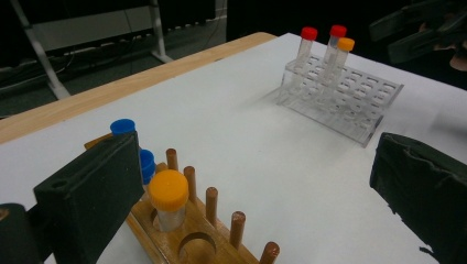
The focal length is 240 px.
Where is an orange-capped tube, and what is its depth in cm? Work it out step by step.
Location: (167, 188)
Endpoints: (153, 205), (188, 194)
Span in the image = √((188 - 153)² + (205 - 194)²) = 37 px
Physical span ≈ 1.8 cm
Distance from the camera = focal length · physical span / span in the image = 240 · 1.8 / 37 = 11.7 cm
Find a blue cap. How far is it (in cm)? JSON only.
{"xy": [147, 156], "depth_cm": 14.8}
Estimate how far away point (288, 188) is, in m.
0.282
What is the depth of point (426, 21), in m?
0.302
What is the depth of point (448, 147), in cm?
35.0
